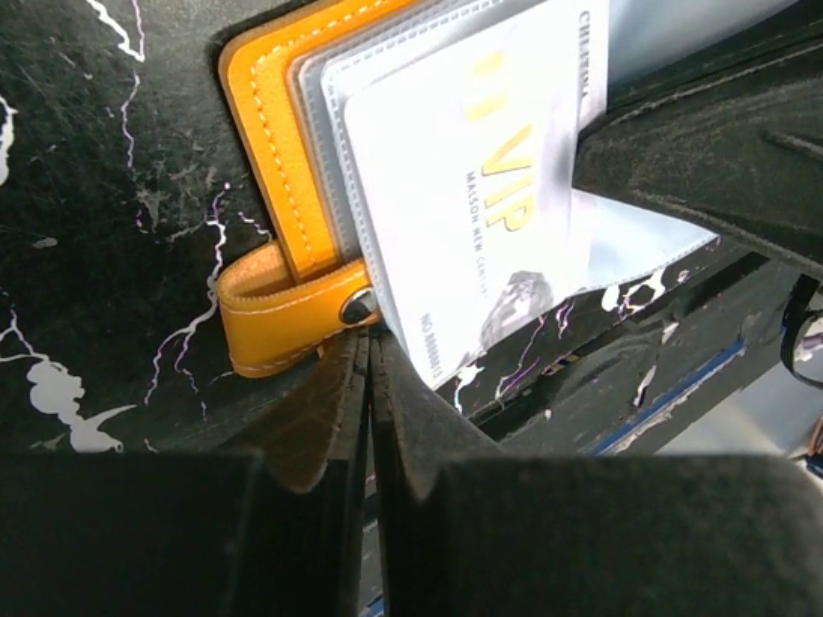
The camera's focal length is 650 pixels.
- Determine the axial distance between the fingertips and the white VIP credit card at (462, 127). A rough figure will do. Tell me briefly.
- I'd say 13 mm.
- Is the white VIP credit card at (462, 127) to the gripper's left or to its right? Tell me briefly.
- Confirmed: right.
